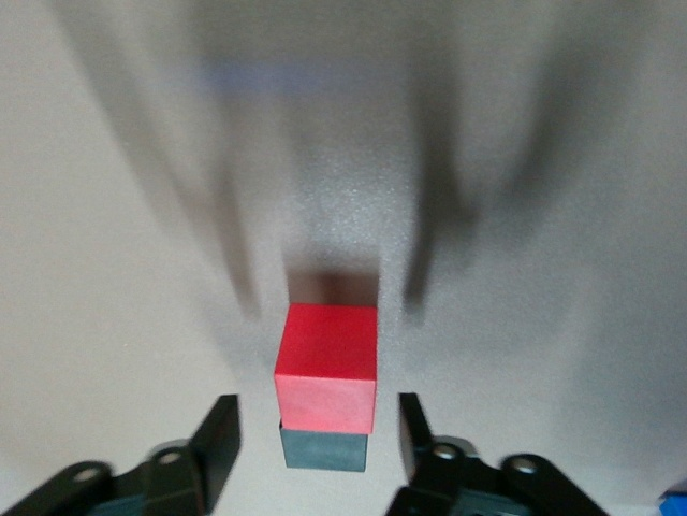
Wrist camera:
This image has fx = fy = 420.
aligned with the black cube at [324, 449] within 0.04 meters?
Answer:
Yes.
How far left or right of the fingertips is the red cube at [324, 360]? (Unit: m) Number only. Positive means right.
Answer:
+0.003
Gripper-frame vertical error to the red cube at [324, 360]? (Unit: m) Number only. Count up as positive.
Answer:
+0.026
